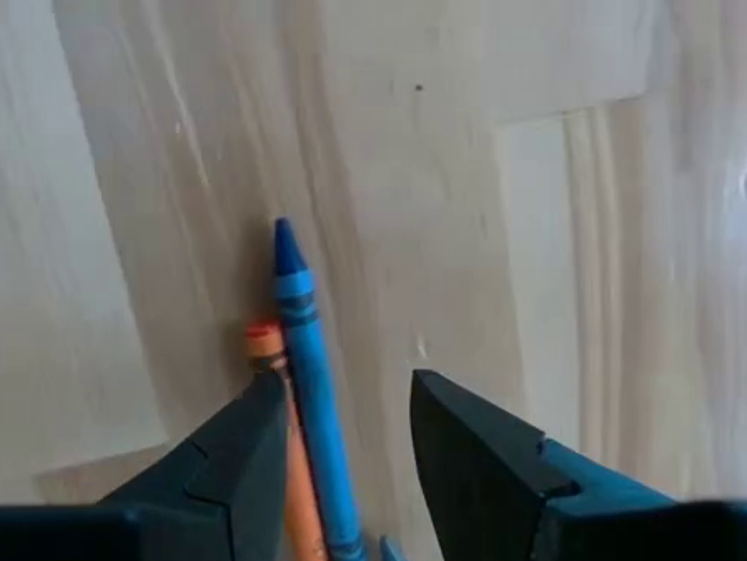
* **the orange crayon at (x=303, y=518) side-to-side offset:** Left: 0.01 m
* **the blue crayon at (x=310, y=408) side-to-side offset:** Left: 0.01 m
* **camera depth of the blue crayon at (x=310, y=408):** 0.12 m
* **distance from camera to the orange crayon at (x=303, y=518):** 0.13 m
